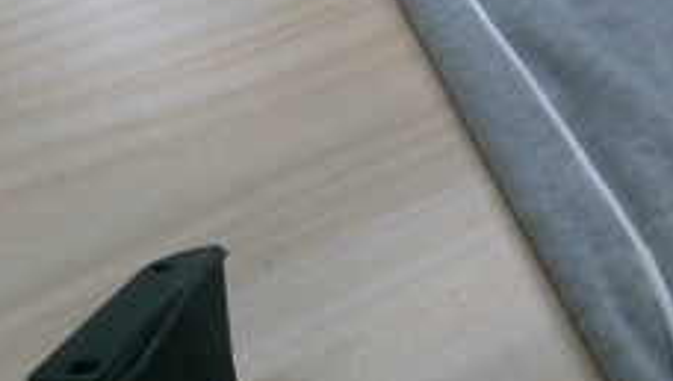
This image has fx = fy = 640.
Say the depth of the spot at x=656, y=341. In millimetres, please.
124 millimetres.
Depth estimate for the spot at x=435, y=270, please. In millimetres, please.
136 millimetres.
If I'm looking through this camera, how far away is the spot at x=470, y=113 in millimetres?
158 millimetres.
